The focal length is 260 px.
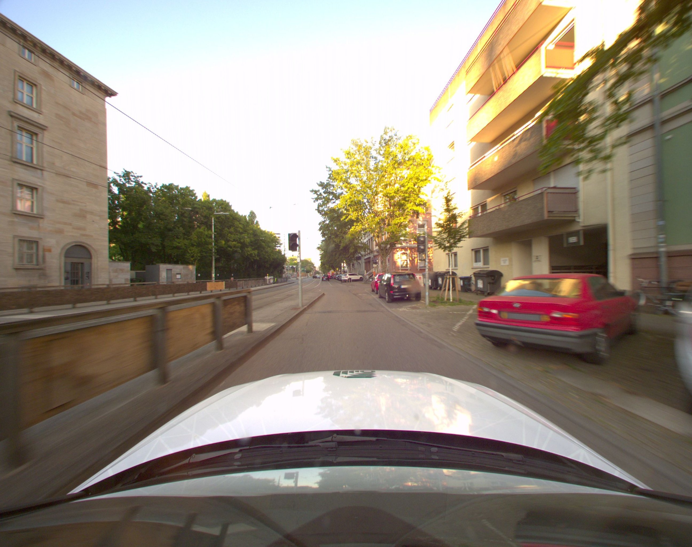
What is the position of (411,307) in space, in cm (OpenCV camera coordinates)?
(258, 151, 1107)

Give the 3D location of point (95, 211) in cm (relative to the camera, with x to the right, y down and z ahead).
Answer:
(-2464, -577, 2498)

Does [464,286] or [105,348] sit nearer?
[105,348]

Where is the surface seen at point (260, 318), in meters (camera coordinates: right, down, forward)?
(-2.81, 1.44, 8.09)

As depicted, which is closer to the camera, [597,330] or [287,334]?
[597,330]

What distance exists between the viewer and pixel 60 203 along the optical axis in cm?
2220

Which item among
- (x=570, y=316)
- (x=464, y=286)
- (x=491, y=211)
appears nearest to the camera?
(x=570, y=316)

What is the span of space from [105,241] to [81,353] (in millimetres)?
32217

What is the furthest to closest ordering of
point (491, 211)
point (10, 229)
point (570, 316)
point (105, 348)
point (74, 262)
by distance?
point (74, 262) → point (10, 229) → point (491, 211) → point (570, 316) → point (105, 348)

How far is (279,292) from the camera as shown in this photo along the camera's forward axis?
21.4m

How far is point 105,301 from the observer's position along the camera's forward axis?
13.0 m

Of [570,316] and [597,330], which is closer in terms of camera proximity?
[570,316]

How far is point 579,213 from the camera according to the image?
1002 centimetres

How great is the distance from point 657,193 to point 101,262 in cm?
3795

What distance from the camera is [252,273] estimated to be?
59.6 m

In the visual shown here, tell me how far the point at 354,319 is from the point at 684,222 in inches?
385

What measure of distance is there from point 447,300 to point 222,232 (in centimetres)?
4179

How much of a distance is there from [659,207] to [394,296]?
9109 millimetres

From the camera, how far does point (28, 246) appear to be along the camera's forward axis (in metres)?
20.3

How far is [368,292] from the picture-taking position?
69.0 ft

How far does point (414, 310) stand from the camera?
403 inches

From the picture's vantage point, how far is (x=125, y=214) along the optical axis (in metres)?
38.1

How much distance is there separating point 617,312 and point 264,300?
1463 cm
